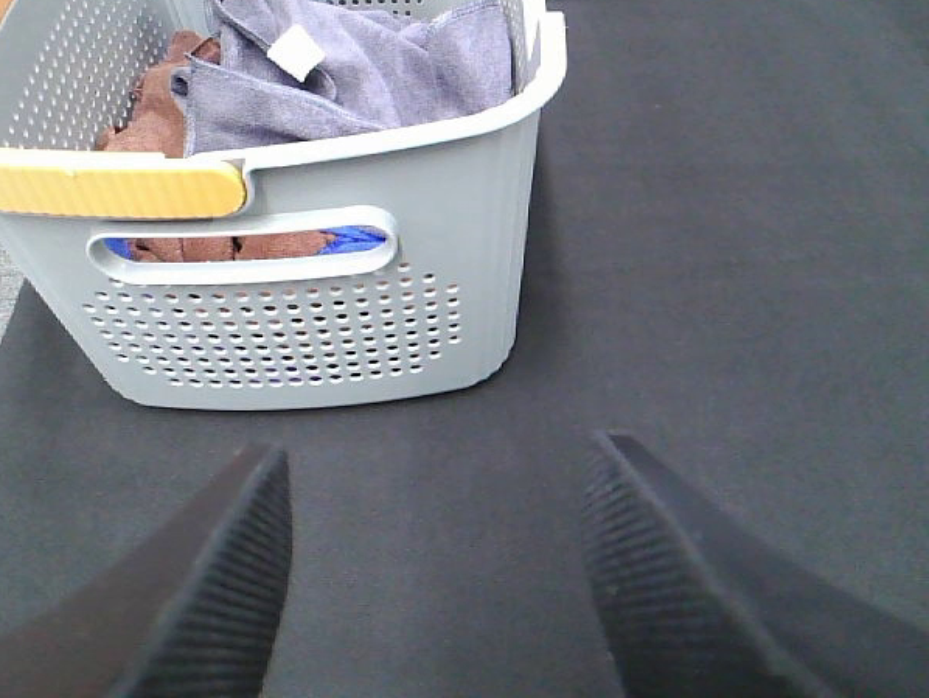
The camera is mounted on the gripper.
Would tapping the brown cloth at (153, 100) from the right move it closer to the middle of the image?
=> no
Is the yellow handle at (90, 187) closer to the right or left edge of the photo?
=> left
